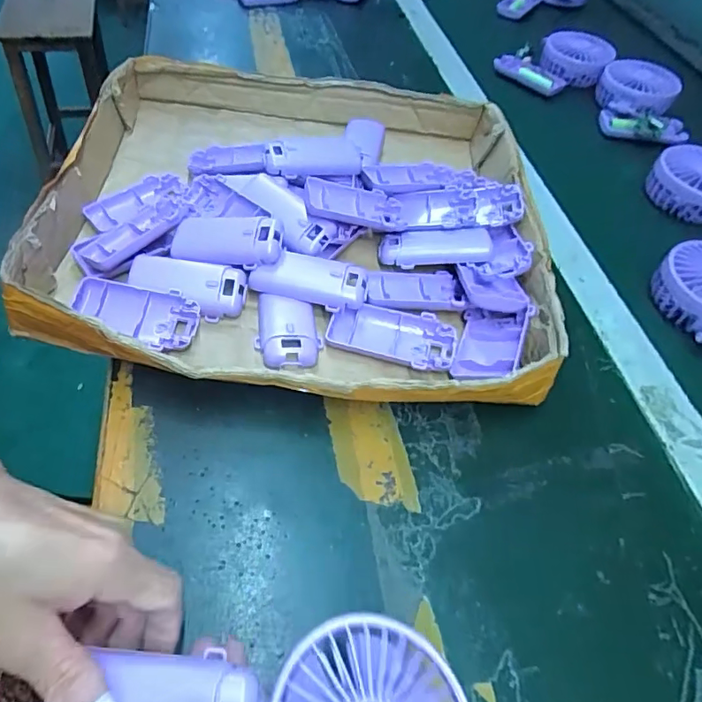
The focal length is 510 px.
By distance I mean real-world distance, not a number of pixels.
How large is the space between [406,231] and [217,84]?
11.05 inches

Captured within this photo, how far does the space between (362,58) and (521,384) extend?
600 millimetres

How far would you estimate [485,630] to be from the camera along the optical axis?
1.088 ft

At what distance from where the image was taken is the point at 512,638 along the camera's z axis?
33.2 cm

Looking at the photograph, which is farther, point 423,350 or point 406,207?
point 406,207

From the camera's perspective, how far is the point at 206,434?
0.357 metres

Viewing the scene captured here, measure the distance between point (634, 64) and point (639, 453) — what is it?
560 millimetres

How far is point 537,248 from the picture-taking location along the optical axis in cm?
43.7

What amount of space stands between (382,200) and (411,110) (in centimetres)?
17.0

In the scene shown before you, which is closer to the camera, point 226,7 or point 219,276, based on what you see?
point 219,276

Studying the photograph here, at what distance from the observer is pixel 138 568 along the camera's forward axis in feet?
0.787

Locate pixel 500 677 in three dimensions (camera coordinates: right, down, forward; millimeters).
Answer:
(78, 175, 320)

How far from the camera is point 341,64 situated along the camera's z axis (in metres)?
0.735

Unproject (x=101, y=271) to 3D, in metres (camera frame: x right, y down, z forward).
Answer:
(-0.201, -0.063, 0.385)

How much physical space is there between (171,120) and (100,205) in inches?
5.93

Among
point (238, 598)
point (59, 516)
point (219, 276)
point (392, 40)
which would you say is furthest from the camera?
point (392, 40)

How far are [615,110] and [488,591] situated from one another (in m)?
0.620

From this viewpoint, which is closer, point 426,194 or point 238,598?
point 238,598

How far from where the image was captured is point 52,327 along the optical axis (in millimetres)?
328

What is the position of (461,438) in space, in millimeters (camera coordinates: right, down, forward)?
(75, 59, 392)

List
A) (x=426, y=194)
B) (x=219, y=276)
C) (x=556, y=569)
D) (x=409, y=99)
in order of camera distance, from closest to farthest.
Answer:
(x=556, y=569) < (x=219, y=276) < (x=426, y=194) < (x=409, y=99)

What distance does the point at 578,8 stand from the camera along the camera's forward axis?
2.962 ft

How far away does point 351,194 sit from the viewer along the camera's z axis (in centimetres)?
46.5
